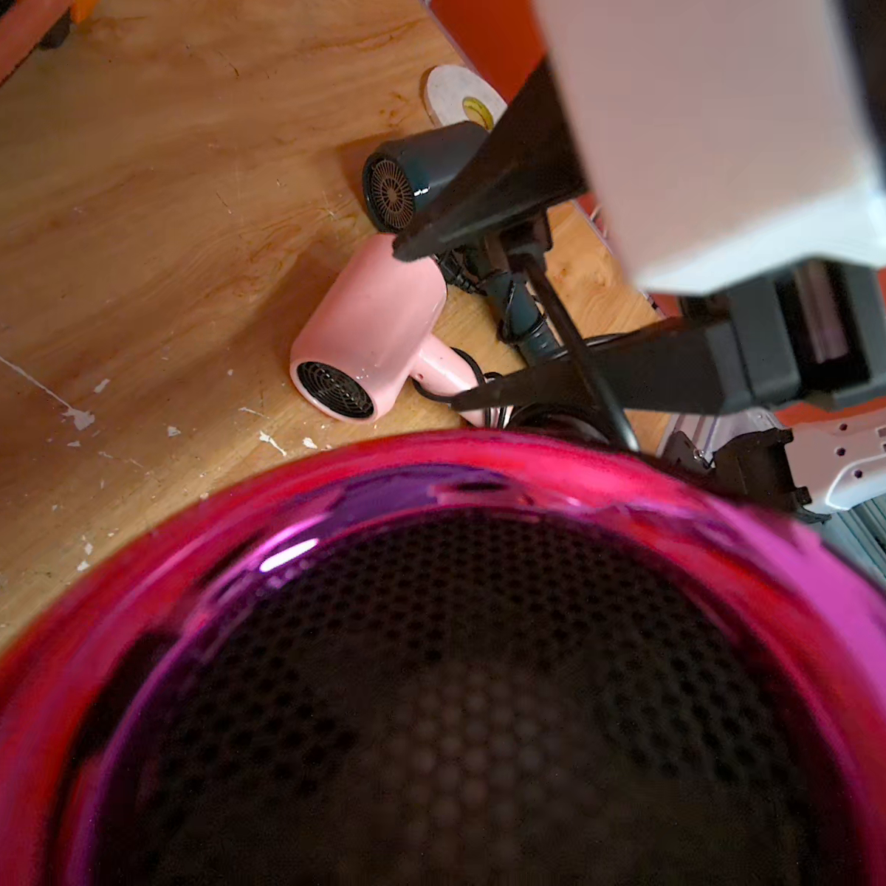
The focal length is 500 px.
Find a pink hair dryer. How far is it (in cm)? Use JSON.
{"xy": [365, 342], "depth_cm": 31.3}
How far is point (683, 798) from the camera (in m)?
0.057
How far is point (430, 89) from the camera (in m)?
0.534
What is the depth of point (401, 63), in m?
0.529
